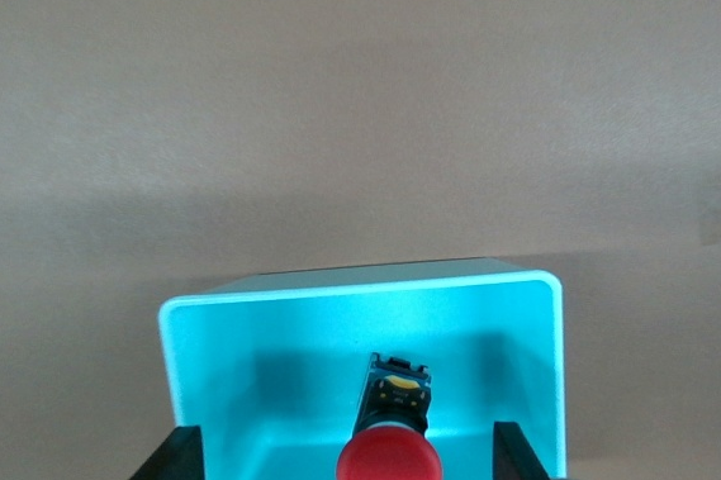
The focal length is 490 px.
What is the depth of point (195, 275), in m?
0.246
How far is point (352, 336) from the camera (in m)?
0.248
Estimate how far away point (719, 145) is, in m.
0.229
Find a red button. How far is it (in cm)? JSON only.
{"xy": [390, 469], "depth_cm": 17.5}
